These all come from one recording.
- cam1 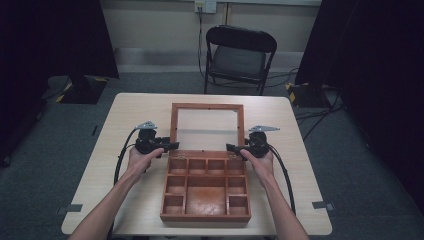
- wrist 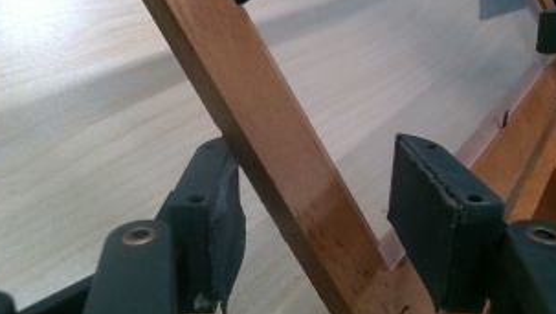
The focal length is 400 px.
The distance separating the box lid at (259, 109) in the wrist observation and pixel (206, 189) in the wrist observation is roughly 2.2 cm.
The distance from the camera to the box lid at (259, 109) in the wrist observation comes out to 8.7 cm.
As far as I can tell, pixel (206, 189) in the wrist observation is 7.7 cm from the camera.
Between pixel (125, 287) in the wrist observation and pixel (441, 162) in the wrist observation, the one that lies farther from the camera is pixel (441, 162) in the wrist observation.
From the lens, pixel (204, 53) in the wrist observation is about 8.1 cm away.
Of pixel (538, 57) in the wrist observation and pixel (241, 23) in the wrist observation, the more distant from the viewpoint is pixel (538, 57) in the wrist observation.
